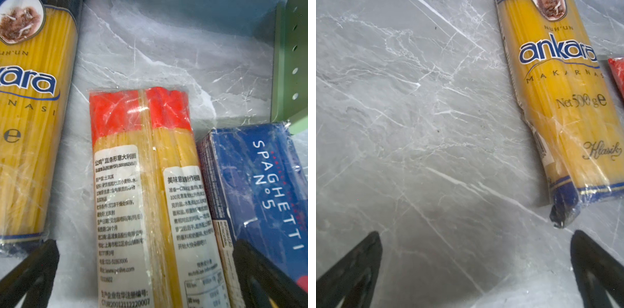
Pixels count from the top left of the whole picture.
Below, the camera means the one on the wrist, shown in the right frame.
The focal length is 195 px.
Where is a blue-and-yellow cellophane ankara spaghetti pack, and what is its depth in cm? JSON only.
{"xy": [564, 96], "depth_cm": 14.4}
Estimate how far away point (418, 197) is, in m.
0.14
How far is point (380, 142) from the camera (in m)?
0.15
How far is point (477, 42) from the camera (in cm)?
18.8
